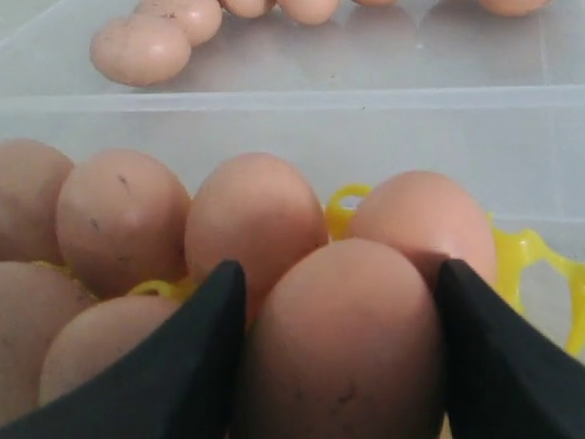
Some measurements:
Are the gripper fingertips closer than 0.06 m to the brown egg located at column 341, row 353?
yes
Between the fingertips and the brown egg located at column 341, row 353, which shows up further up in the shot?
the fingertips
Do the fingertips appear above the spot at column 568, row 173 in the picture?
no
